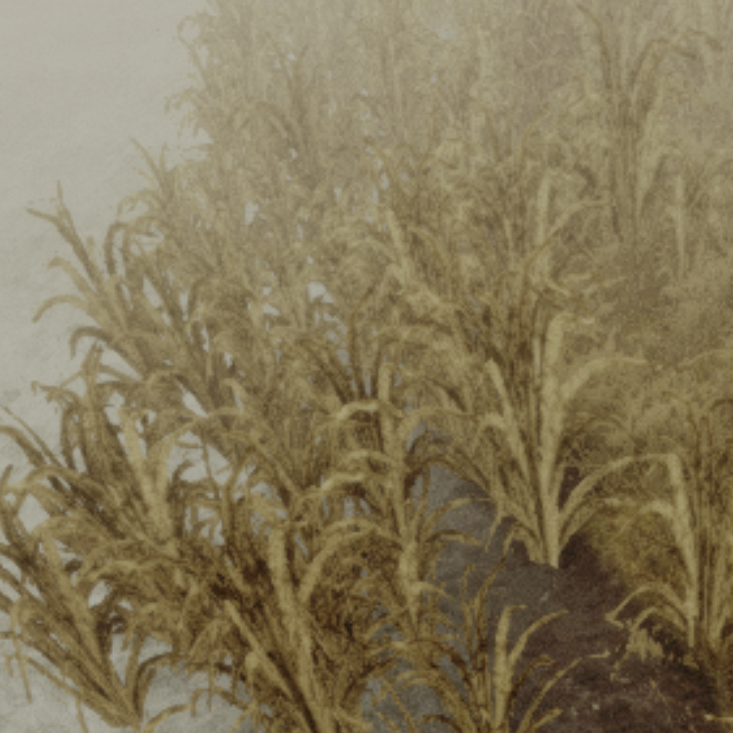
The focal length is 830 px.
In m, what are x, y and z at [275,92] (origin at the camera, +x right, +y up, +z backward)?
(-1.10, 3.13, -9.93)

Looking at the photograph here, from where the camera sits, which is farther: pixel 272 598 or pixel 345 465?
pixel 345 465

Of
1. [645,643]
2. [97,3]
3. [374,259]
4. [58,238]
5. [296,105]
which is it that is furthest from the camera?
[97,3]

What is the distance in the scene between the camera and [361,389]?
377cm

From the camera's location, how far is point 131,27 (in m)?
18.6

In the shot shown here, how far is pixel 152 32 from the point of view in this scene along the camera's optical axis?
17752 millimetres

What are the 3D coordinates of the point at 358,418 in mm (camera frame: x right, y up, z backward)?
(-50, -256, -3916)

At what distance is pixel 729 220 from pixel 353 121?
3322 millimetres

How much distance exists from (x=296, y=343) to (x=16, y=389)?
4.50 meters

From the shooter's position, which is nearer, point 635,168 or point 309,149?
point 635,168

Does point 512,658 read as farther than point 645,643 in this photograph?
No

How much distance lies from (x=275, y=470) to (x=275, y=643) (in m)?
0.70

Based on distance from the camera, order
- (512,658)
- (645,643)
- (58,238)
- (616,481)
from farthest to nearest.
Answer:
(58,238) > (616,481) > (645,643) > (512,658)

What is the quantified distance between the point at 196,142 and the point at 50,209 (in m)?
2.25

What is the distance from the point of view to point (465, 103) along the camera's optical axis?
723 centimetres

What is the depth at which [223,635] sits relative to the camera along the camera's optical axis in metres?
3.09

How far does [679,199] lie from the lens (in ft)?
18.2

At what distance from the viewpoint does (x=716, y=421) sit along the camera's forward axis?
4391 millimetres

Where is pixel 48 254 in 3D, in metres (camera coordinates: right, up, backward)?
(-3.76, 1.30, -9.64)

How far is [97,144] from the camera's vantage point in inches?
493

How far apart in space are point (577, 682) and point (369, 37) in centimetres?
654

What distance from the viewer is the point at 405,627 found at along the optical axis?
386 centimetres

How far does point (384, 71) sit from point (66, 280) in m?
3.97
